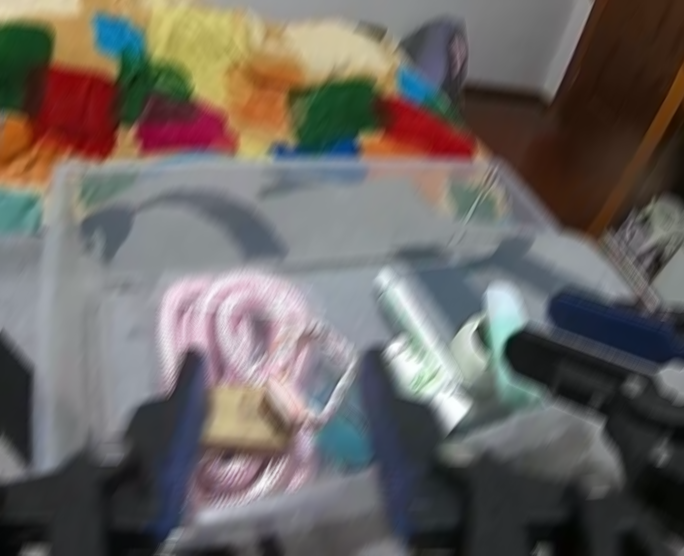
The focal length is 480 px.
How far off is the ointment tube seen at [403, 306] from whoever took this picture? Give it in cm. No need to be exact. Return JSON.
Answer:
{"value_cm": 26}
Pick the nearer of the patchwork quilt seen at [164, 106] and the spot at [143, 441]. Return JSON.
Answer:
{"value": "spot at [143, 441]"}
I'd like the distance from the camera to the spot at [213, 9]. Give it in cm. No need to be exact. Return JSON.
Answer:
{"value_cm": 71}
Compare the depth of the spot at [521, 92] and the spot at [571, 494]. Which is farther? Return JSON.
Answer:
{"value": "spot at [521, 92]"}
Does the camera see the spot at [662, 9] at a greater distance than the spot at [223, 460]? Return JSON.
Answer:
{"value": true}
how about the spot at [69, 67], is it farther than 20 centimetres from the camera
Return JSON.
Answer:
{"value": true}
